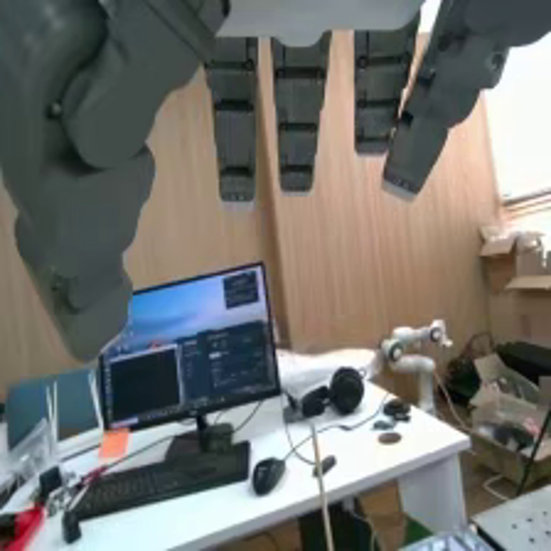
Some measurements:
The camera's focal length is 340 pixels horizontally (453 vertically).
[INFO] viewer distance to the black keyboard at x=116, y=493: 85 cm
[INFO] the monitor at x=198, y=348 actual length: 53 cm
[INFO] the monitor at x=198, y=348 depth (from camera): 106 cm
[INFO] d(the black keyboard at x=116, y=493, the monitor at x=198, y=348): 36 cm
